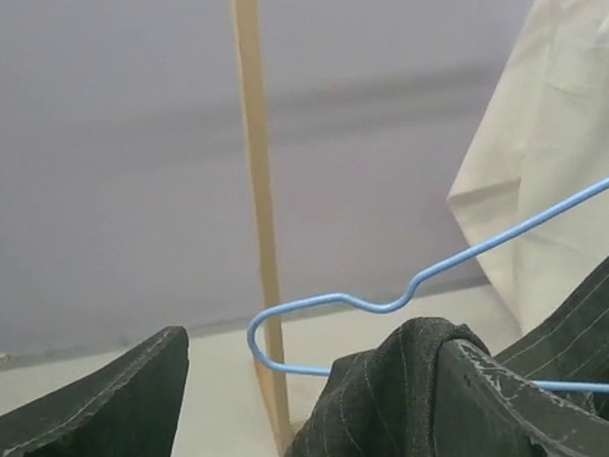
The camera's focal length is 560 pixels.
Input: Work out how far point [233, 87] is from the camera's viewpoint.
(A) 24.7 inches
(B) 14.1 inches
(C) 8.1 inches
Output: A
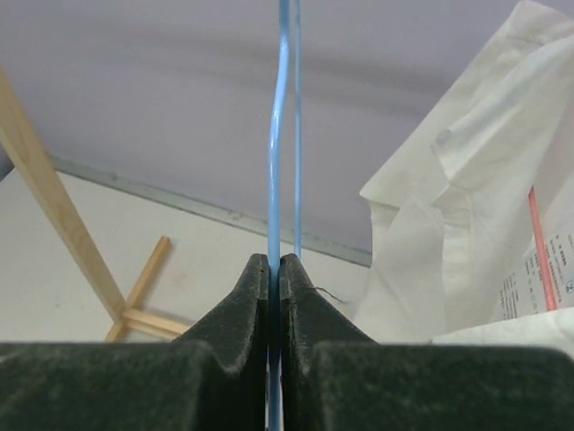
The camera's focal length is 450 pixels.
Input: Work out how far point [261, 48] is from the camera's viewpoint.
(A) 39.7 inches
(B) 149.4 inches
(C) 77.0 inches
(D) 20.5 inches
Output: D
